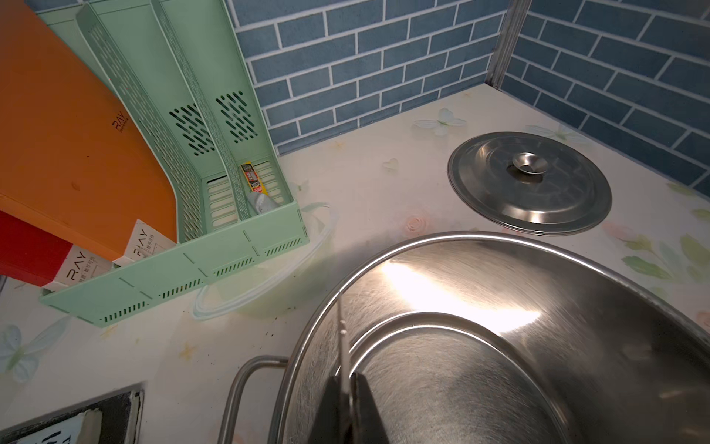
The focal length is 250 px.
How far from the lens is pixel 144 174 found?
37.7cm

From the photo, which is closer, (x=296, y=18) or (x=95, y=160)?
(x=95, y=160)

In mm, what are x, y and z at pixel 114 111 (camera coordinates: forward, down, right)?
(366, -176, -342)

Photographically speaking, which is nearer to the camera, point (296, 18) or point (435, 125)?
point (296, 18)

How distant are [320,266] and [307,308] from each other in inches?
2.55

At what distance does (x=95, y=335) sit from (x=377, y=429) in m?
0.48

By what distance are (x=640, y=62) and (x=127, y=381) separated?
94.8 centimetres

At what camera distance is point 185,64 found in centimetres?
36.4

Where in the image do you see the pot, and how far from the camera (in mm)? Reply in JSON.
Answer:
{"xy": [499, 245], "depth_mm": 200}

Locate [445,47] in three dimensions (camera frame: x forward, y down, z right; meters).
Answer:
(0.582, -0.416, 0.232)

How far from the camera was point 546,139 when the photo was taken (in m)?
0.51

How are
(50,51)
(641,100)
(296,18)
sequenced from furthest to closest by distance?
(641,100), (296,18), (50,51)

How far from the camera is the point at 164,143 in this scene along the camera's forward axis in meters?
0.41

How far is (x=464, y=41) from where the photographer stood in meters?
0.59

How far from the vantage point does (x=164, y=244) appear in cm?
36.3

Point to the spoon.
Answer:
(345, 342)

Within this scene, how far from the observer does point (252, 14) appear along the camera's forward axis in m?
0.40

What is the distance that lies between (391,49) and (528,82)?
0.38m

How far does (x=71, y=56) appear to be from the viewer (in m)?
0.33
